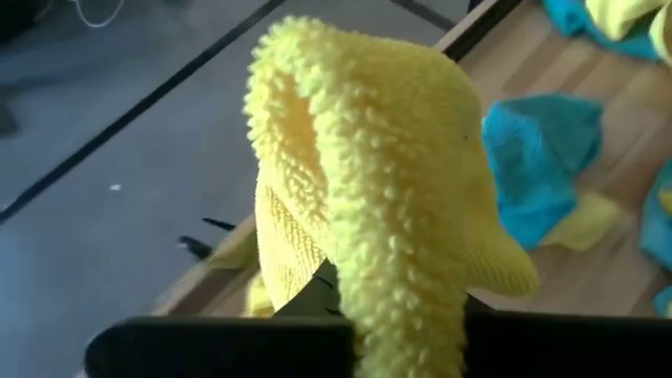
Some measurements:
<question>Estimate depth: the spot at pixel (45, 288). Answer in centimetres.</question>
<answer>134.7 centimetres.</answer>
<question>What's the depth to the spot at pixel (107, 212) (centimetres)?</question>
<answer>144.2 centimetres.</answer>
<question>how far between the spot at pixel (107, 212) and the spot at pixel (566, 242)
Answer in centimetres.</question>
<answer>164.2 centimetres.</answer>
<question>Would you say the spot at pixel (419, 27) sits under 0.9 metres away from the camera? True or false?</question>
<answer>False.</answer>
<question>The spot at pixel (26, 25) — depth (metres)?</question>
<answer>1.958 metres.</answer>
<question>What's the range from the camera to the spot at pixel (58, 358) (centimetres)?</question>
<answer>123.5 centimetres.</answer>
